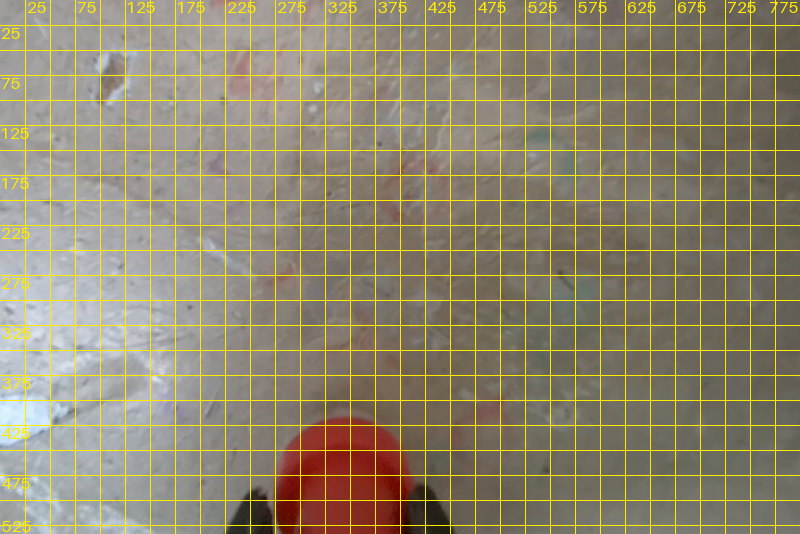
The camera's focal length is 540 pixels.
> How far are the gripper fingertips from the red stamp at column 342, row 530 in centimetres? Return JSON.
{"result_cm": 1.4}
